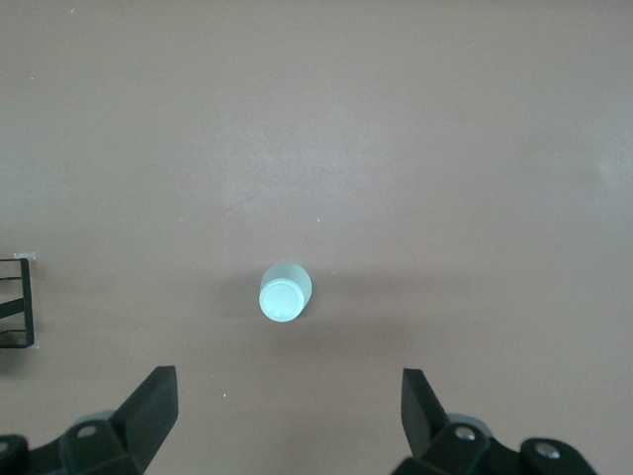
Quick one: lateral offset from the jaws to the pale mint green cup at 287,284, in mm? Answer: left by 26 mm
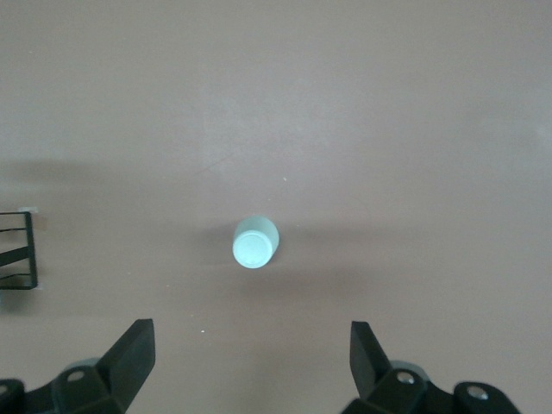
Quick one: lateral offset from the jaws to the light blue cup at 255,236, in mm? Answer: left by 18 mm
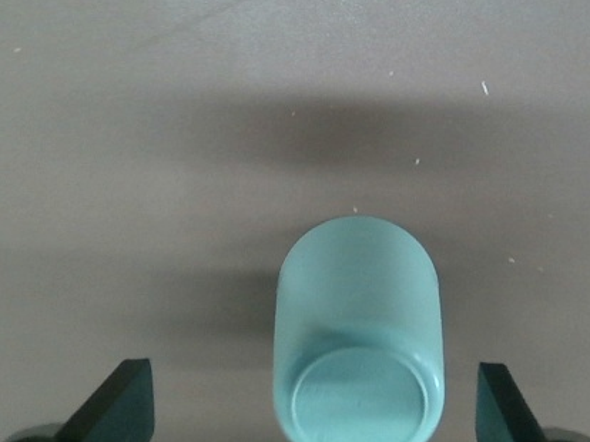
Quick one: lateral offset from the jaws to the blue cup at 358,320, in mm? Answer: right by 11 mm
